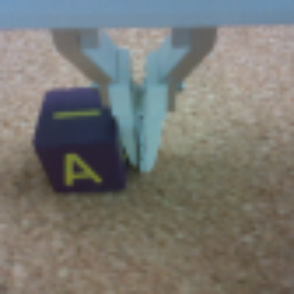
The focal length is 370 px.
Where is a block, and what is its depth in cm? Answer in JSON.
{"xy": [75, 141], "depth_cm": 14.5}
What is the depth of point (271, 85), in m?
0.23
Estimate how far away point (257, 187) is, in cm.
17.7
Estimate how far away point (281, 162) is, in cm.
18.8
